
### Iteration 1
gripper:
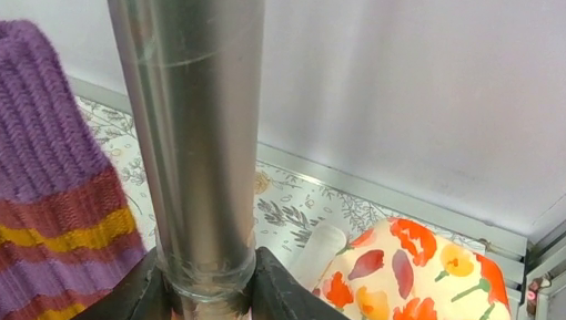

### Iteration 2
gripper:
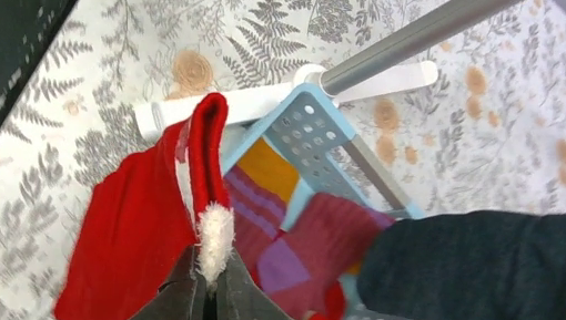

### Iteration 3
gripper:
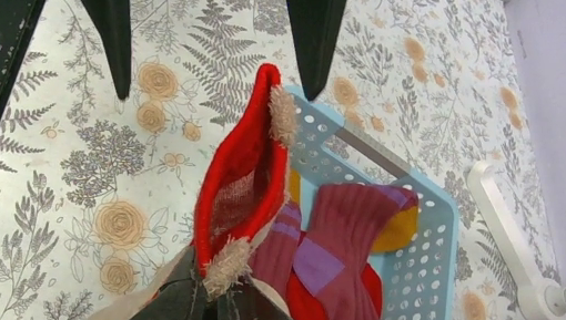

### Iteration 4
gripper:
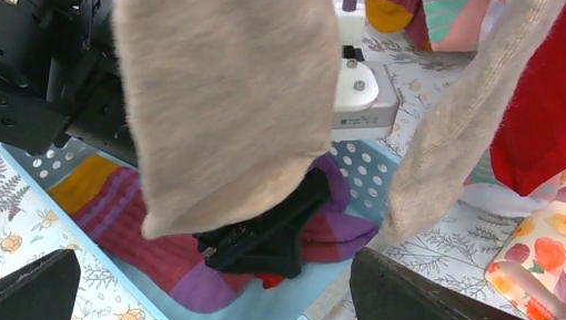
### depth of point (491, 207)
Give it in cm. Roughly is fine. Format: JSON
{"estimate_cm": 43}

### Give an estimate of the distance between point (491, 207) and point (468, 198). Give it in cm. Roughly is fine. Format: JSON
{"estimate_cm": 2}

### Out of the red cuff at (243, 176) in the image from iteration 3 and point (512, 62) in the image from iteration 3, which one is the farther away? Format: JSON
{"estimate": "point (512, 62) in the image from iteration 3"}

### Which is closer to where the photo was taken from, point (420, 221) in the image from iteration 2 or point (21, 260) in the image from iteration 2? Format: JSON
{"estimate": "point (21, 260) in the image from iteration 2"}

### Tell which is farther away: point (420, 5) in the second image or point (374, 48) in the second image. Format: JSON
{"estimate": "point (420, 5) in the second image"}

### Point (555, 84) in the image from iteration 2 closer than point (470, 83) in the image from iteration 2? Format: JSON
{"estimate": false}

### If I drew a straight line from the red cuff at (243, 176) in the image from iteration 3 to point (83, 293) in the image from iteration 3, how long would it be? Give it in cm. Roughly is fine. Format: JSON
{"estimate_cm": 25}

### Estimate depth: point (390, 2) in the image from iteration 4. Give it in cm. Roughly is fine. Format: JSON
{"estimate_cm": 55}

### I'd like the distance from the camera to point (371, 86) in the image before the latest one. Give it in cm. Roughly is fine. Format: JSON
{"estimate_cm": 63}

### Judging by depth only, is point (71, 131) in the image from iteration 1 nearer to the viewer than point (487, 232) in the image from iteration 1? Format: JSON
{"estimate": true}

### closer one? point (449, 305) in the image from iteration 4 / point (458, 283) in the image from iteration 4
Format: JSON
{"estimate": "point (449, 305) in the image from iteration 4"}

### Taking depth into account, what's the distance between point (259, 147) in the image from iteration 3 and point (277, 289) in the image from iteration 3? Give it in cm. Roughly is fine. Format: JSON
{"estimate_cm": 29}

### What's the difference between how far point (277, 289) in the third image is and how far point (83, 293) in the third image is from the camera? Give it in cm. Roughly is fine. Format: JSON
{"estimate_cm": 8}

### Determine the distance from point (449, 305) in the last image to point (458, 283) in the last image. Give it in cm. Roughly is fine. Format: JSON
{"estimate_cm": 33}

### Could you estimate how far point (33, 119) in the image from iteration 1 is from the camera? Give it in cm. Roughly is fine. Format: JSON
{"estimate_cm": 10}

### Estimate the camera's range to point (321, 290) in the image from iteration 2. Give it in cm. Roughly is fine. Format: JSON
{"estimate_cm": 43}

